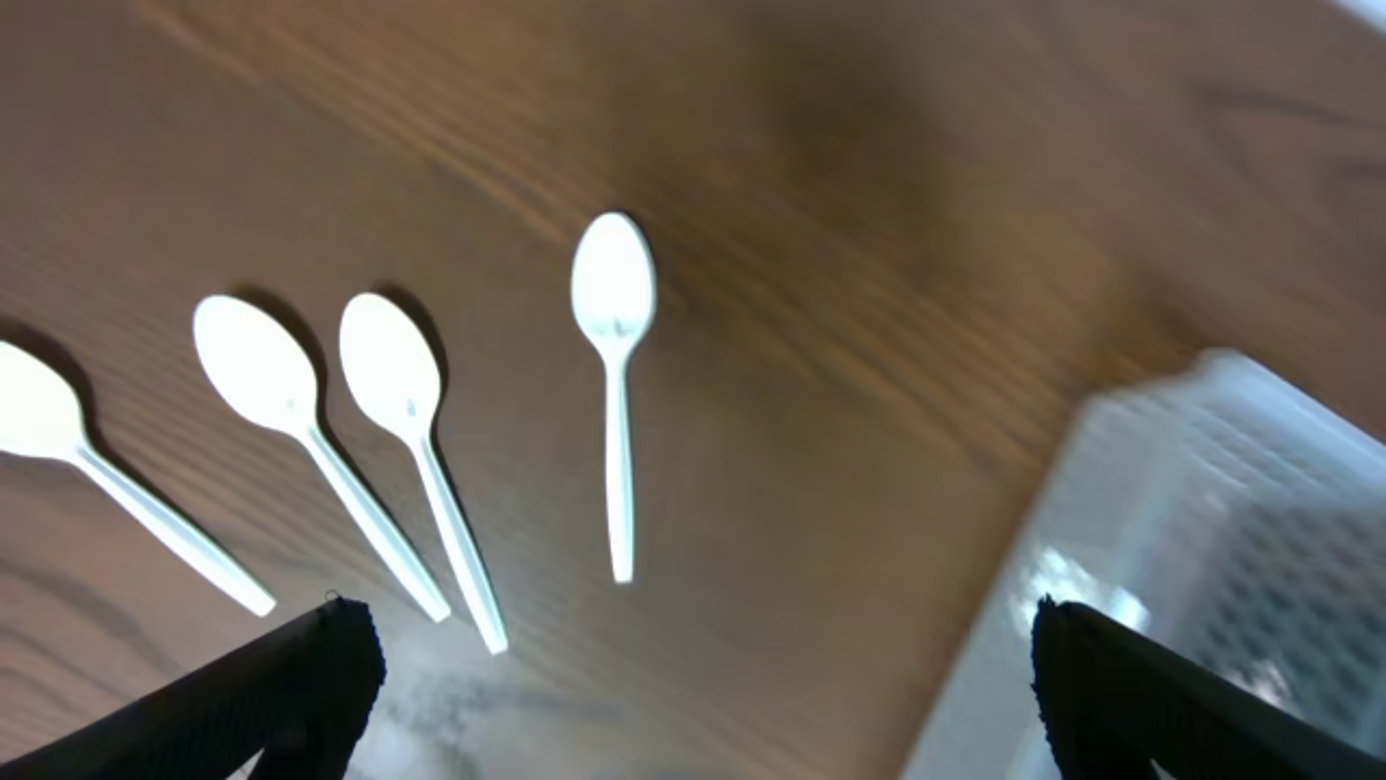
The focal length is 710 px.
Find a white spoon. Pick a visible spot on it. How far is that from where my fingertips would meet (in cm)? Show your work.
Where the fingertips would meet: pixel (691, 640), depth ~ 9.5 cm
White spoon: pixel (613, 269), depth ~ 32.5 cm
Ahead = object depth - fingertip depth = 32.5 - 9.5 = 23.0 cm
Right of the fingertips ~ -3.8 cm
Down from the fingertips ~ -9.0 cm
Straight-line distance = sqrt(ahead**2 + right**2 + down**2) = sqrt(23.0**2 + (-3.8)**2 + (-9.0)**2) = 25.0 cm
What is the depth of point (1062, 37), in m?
0.380
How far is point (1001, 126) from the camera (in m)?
0.371
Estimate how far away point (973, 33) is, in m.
0.372
